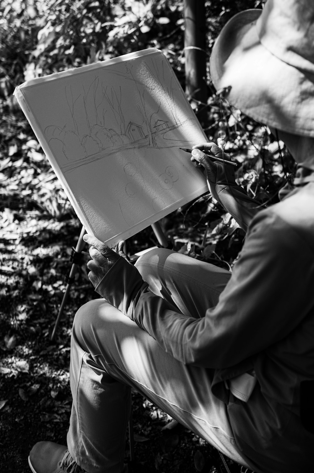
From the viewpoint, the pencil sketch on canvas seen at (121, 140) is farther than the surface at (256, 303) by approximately 0.4 meters.
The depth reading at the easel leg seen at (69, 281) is 1.6 meters.
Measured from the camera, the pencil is 1.4 meters away.
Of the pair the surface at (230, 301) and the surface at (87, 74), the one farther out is the surface at (87, 74).
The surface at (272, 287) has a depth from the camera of 1.0 meters.
